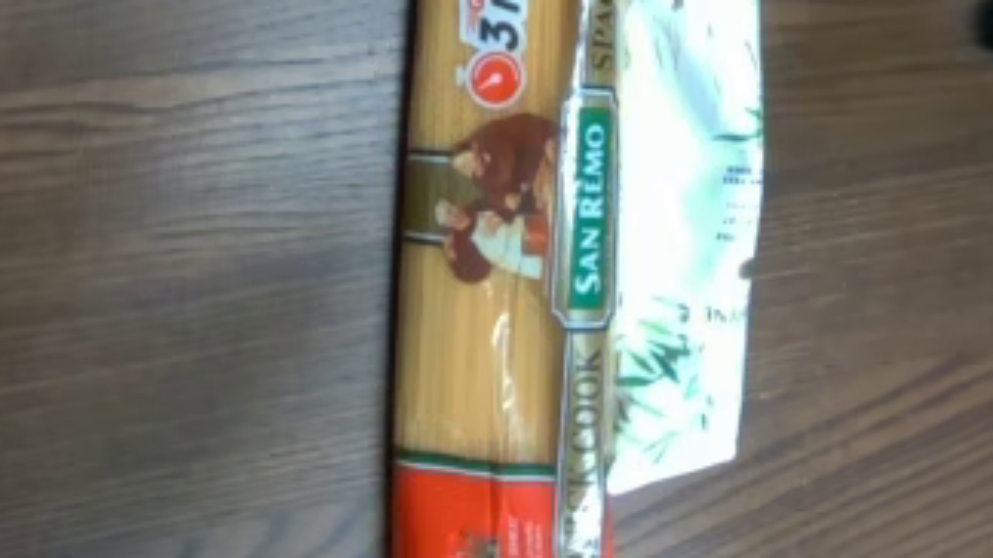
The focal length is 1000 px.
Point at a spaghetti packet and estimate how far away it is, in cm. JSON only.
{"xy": [504, 421], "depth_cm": 33.5}
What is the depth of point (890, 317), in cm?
41.5
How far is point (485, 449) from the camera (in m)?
0.34
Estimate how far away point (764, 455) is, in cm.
40.1
